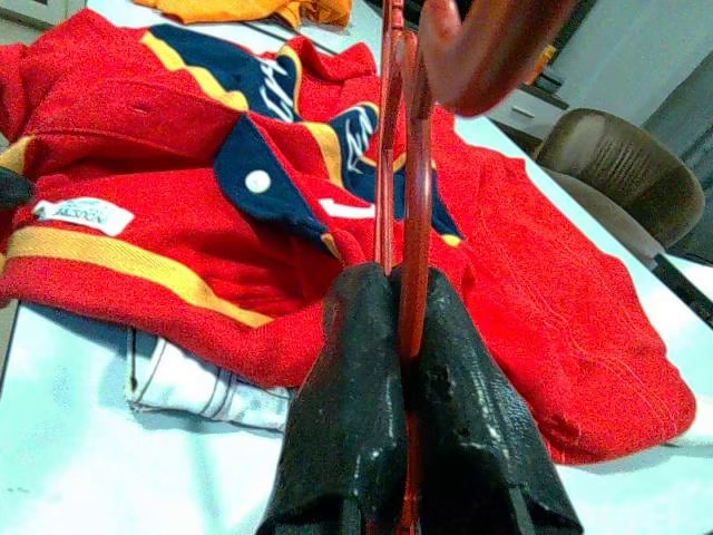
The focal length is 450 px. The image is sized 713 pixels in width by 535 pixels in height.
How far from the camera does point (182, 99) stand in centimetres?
26.8

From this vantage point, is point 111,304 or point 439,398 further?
point 111,304

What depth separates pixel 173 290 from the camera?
0.212 metres

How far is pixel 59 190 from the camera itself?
25.4 centimetres

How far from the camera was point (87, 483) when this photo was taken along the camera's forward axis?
167 mm

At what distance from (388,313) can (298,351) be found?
4.99 inches

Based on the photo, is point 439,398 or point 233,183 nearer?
point 439,398

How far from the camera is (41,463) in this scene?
16.6 centimetres

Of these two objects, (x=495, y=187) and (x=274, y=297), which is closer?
(x=274, y=297)

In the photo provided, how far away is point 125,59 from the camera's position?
357mm

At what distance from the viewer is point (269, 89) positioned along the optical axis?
38.9 cm

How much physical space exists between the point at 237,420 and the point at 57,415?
7.0 centimetres

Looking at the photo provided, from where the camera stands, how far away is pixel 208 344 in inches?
7.55

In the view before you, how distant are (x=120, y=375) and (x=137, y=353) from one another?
11mm

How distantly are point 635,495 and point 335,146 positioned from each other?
0.295 meters

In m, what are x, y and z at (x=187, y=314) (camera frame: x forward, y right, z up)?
(0.197, -0.073, -0.022)

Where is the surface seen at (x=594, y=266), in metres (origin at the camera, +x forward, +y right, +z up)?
(0.478, 0.251, -0.002)

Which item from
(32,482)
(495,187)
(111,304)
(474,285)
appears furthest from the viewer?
(495,187)

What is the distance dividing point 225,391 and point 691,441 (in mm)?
331

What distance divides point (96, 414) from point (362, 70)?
1.941ft

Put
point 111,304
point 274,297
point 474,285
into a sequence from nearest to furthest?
1. point 111,304
2. point 274,297
3. point 474,285

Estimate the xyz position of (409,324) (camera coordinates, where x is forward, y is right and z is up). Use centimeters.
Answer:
(7.0, 0.8, -0.9)

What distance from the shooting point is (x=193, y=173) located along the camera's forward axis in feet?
0.896
